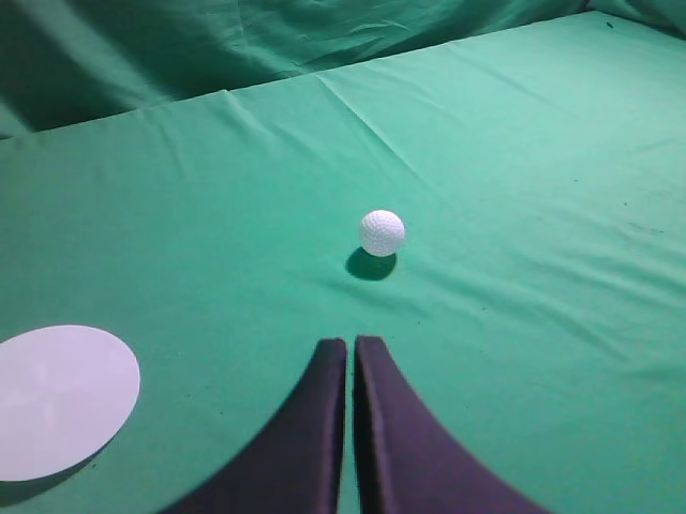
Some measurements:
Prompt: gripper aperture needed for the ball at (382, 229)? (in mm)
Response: I'd say 37 millimetres.

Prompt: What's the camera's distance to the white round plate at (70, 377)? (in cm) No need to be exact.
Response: Estimated at 37 centimetres.

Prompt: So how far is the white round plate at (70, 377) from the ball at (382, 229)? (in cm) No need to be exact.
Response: Around 26 centimetres.

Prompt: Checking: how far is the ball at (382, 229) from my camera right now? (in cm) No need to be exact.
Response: 44 centimetres, roughly.

